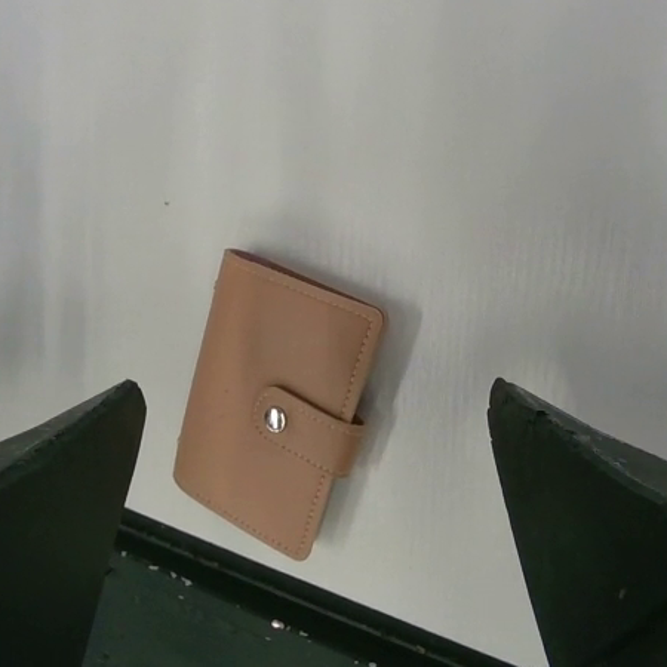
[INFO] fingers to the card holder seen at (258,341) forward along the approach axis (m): 0.055
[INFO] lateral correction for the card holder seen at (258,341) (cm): left 2.3
